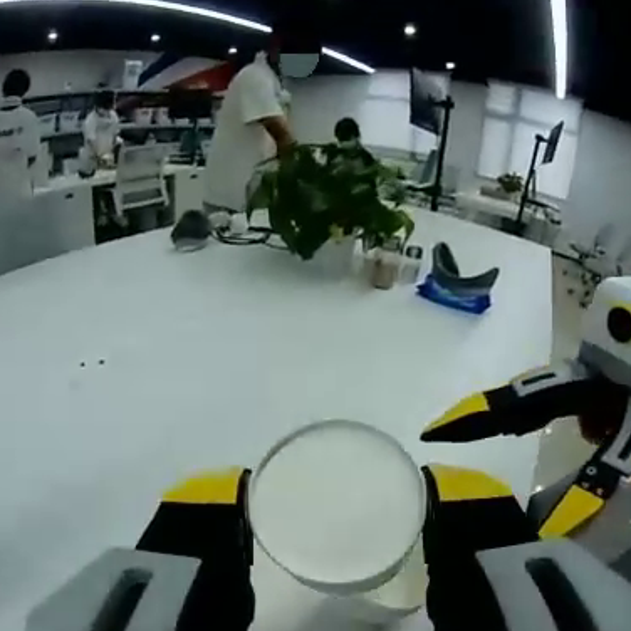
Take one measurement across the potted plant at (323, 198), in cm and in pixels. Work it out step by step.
Actual size: about 35.9 cm
Edge pixels: (249, 210), (400, 187)
Size in pixels = sqrt((400 - 249)^2 + (210 - 187)^2) = 153 px
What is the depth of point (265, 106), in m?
1.267
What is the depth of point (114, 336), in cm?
53.2
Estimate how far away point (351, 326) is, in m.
0.667
